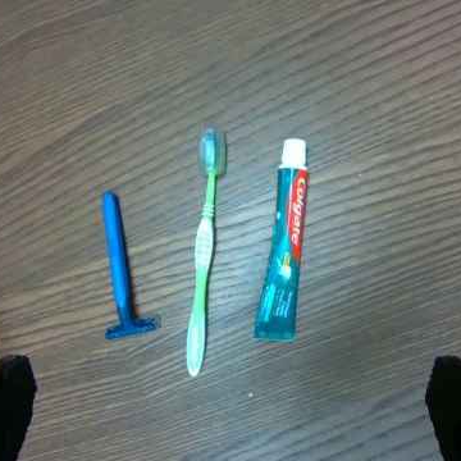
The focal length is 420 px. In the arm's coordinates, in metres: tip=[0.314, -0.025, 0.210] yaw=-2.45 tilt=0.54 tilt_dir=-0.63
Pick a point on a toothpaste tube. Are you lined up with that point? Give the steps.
Toothpaste tube: at (274, 328)
Going straight down, the gripper lands at: (268, 305)
Offset right in the picture ~ 0.004 m
Offset up in the picture ~ -0.017 m
Picture right, in the arm's axes = (cos(yaw), sin(yaw)) = (cos(-2.45), sin(-2.45)) = (-0.770, -0.638)
Picture up, in the arm's axes = (-sin(yaw), cos(yaw)) = (0.638, -0.770)
Move = offset right * picture right + offset up * picture up = 0.004 * (-0.770, -0.638) + (-0.017) * (0.638, -0.770) = (-0.014, 0.011) m
Goal = tip + move = (0.314, -0.025) + (-0.014, 0.011) = (0.300, -0.014) m
Distance to move = sqrt((-0.014)**2 + 0.011**2) = 0.018 m
Lined up (within 0.02 m)? 0.018 < 0.02, so yes
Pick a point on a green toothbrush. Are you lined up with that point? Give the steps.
Green toothbrush: at (211, 145)
Going straight down, the gripper lands at: (268, 305)
Offset right in the picture ~ -0.042 m
Offset up in the picture ~ 0.118 m
Picture right, in the arm's axes = (cos(yaw), sin(yaw)) = (cos(-2.45), sin(-2.45)) = (-0.770, -0.638)
Picture up, in the arm's axes = (-sin(yaw), cos(yaw)) = (0.638, -0.770)
Move = offset right * picture right + offset up * picture up = -0.042 * (-0.770, -0.638) + 0.118 * (0.638, -0.770) = (0.108, -0.064) m
Goal = tip + move = (0.314, -0.025) + (0.108, -0.064) = (0.422, -0.089) m
Distance to move = sqrt(0.108**2 + (-0.064)**2) = 0.126 m
Lined up (within 0.02 m)? 0.126 >= 0.02, so no
